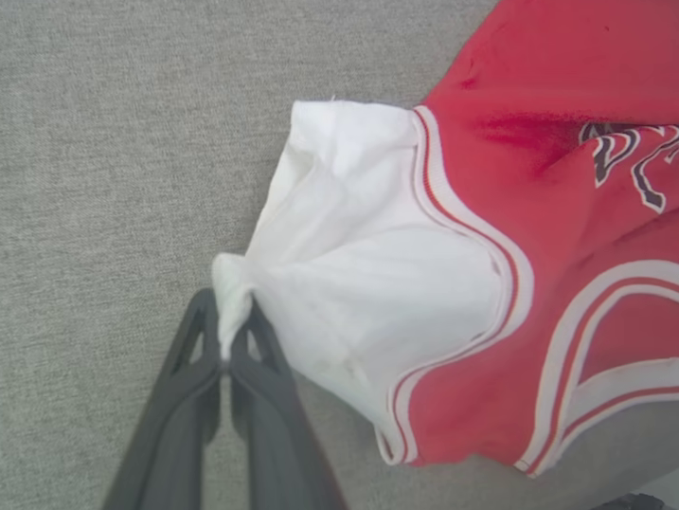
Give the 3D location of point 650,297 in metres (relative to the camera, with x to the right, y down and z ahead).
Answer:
(0.145, 0.020, 0.248)

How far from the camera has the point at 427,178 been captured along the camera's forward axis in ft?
0.653

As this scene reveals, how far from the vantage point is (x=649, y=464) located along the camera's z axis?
10.18 inches

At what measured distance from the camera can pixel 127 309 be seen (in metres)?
0.159

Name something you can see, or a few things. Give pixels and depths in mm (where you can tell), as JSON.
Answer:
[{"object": "sleeve", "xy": [359, 265]}, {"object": "jersey", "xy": [586, 66], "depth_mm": 278}]

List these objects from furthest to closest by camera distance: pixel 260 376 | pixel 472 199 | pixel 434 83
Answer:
1. pixel 434 83
2. pixel 472 199
3. pixel 260 376

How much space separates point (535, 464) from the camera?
0.678ft

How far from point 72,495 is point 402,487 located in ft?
0.408

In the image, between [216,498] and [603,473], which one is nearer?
[216,498]

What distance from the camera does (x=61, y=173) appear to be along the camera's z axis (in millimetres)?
162

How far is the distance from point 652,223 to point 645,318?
0.047 meters

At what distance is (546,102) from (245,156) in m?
0.145

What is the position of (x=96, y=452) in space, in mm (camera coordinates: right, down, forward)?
(-83, 69, 146)

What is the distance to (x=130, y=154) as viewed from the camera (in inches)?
6.86

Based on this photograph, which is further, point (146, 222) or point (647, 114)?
point (647, 114)

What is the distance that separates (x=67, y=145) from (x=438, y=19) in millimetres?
197

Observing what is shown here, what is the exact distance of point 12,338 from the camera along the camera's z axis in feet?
0.466

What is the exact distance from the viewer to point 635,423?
0.251 metres
